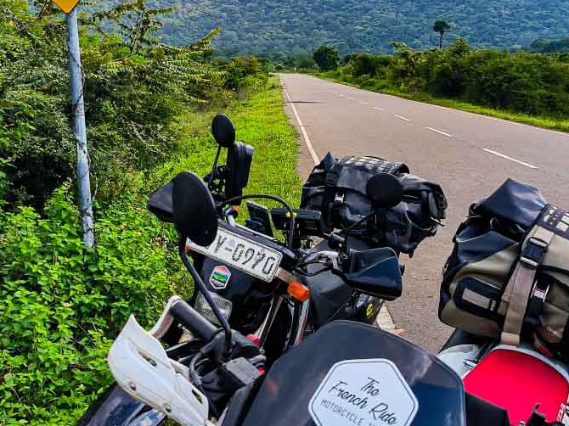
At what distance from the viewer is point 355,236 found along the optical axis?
3.06 metres

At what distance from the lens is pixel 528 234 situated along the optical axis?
1.90 m

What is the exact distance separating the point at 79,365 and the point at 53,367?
0.15m

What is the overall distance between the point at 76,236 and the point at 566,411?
9.41 feet

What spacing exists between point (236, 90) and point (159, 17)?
17.3 meters

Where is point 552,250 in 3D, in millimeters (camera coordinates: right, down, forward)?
(929, 133, 1834)

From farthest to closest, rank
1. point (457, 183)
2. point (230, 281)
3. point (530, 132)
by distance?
point (530, 132), point (457, 183), point (230, 281)

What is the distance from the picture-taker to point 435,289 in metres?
4.44

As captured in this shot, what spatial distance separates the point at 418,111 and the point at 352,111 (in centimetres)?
293

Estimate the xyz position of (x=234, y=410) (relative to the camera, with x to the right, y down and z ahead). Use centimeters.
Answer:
(-9, 37, 114)

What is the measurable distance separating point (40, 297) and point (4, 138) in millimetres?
1332

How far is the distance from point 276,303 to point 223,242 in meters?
0.32

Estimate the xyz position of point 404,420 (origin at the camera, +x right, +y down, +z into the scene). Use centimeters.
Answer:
(23, 38, 105)

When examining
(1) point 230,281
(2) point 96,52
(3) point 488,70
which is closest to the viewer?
(1) point 230,281

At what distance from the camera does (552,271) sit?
181cm

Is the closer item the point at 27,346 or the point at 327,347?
the point at 327,347

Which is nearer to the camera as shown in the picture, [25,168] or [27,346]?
[27,346]

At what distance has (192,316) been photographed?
1463 millimetres

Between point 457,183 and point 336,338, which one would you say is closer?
point 336,338

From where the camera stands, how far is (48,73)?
4.90 m

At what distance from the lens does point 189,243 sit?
2.64 metres

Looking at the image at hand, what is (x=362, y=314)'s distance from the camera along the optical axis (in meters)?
2.96

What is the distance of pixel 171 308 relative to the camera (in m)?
1.54
